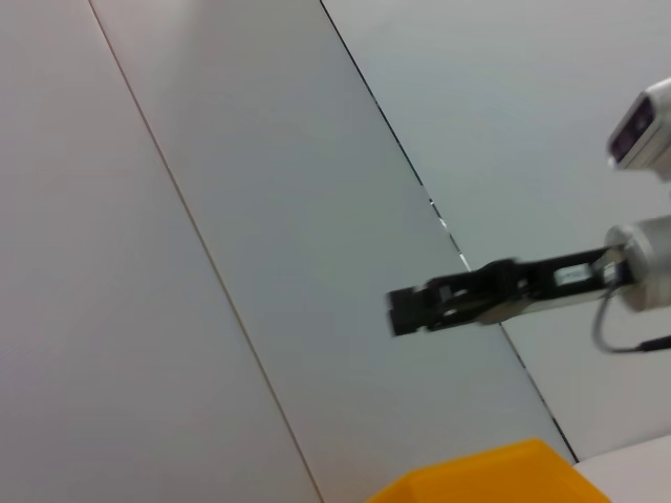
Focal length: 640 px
Is the spot at (552, 428) more than 200 cm from where the picture was taken? (yes/no) Answer: No
How far into the scene is the spot at (521, 387), counting from the camera? Answer: About 88 cm
What's the distance from my viewpoint to the spot at (592, 413)? Answer: About 85 cm
Please estimate how far the spot at (552, 428) lies from the spot at (592, 413). Answer: About 6 cm
Can you tell how far the spot at (495, 80) is from the camera? Answer: About 86 cm
Measure how far the spot at (538, 197) and the spot at (265, 123) are from each other. Answer: About 37 cm
